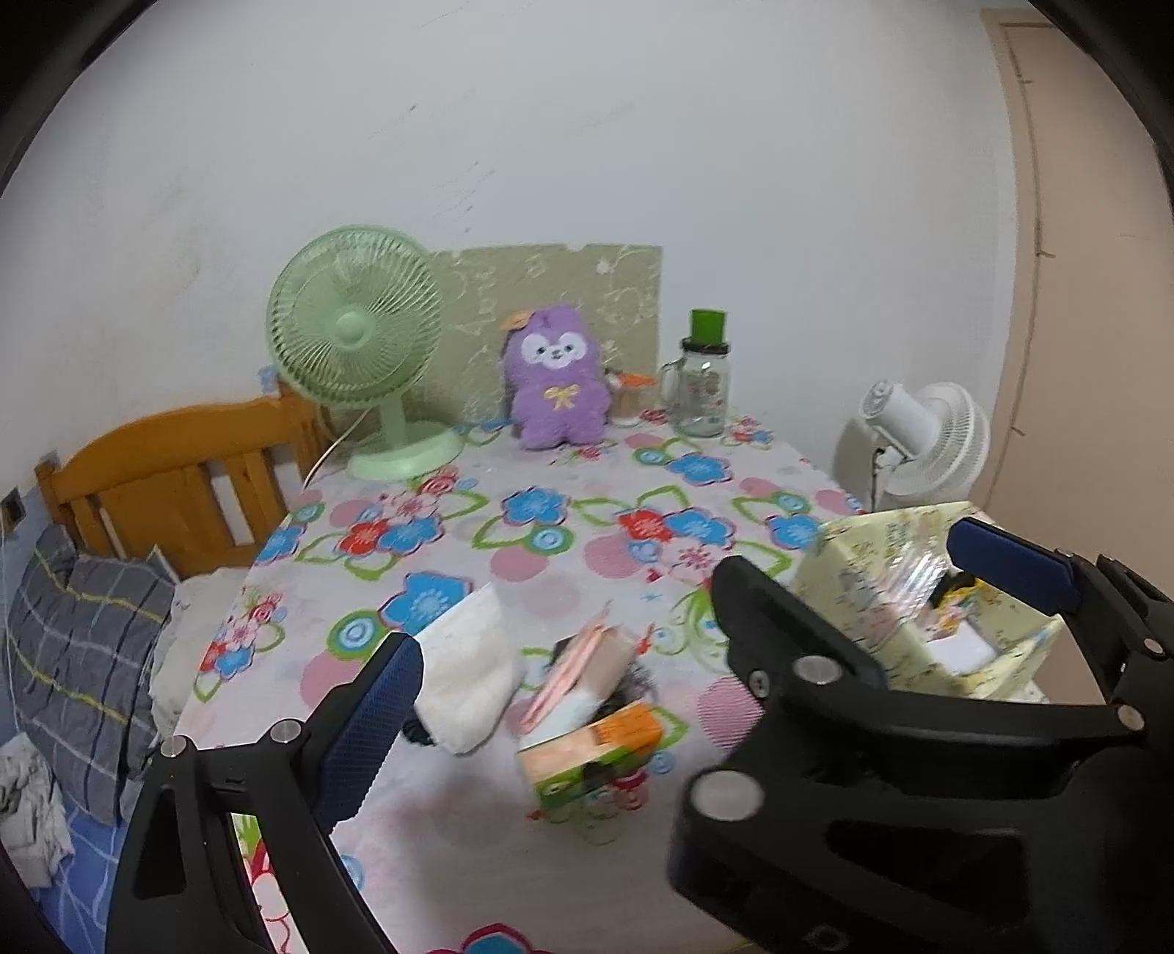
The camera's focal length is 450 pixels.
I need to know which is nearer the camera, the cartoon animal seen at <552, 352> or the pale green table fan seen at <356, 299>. pale green table fan
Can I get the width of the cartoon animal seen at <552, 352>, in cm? 12.9
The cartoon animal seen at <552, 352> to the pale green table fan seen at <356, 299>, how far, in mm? 284
